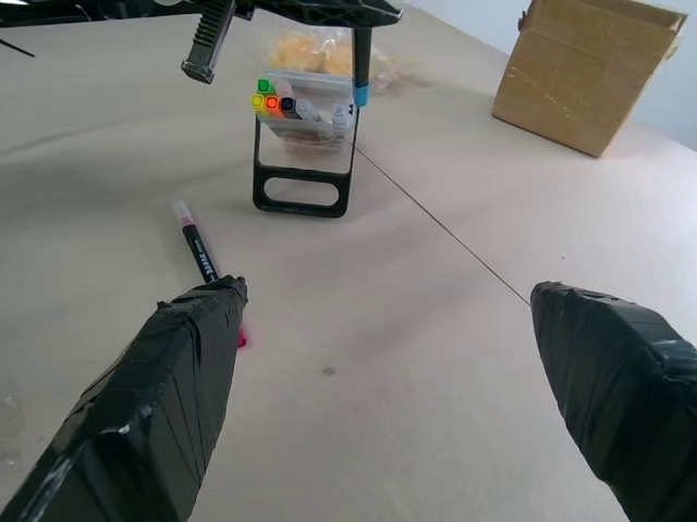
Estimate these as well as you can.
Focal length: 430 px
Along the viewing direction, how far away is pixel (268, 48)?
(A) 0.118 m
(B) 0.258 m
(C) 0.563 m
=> (C) 0.563 m
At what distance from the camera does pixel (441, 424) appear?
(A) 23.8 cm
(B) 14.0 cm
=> (A) 23.8 cm
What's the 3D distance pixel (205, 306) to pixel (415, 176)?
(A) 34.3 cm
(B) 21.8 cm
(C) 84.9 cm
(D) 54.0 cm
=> (A) 34.3 cm
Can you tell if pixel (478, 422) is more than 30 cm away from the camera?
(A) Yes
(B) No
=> (B) No
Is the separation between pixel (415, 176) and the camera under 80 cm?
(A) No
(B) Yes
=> (B) Yes
